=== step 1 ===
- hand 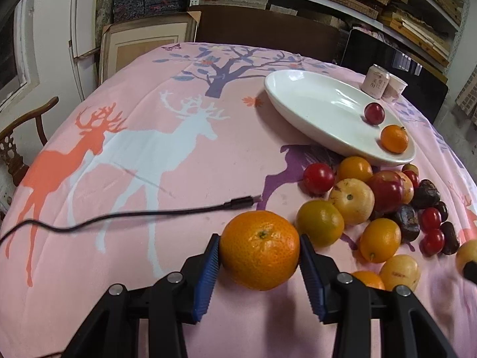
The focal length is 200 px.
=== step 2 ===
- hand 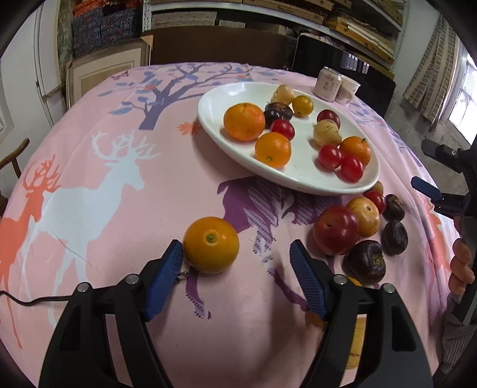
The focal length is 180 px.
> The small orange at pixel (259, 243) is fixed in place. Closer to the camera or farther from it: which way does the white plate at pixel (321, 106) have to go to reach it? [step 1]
Closer
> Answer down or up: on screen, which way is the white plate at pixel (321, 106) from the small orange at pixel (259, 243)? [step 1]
Up
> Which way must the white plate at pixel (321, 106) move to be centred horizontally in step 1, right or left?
Left
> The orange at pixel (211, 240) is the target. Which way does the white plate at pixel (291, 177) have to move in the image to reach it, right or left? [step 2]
Left
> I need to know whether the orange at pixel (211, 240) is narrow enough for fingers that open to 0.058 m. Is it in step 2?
Yep
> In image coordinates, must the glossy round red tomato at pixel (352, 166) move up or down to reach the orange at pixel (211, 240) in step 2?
Down
